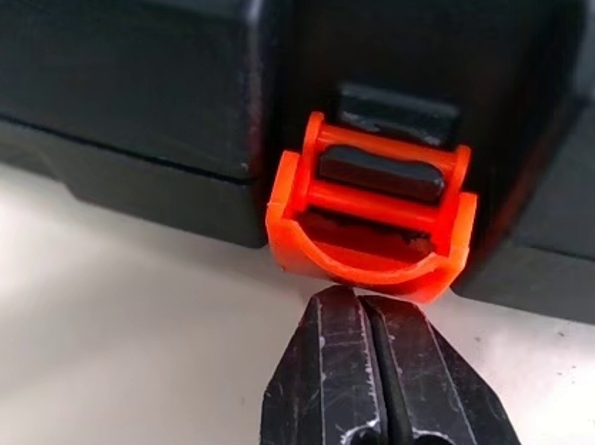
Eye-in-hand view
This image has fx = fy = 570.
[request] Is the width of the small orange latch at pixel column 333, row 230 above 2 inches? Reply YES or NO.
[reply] NO.
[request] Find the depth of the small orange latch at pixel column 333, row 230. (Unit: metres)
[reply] Roughly 0.084 metres.
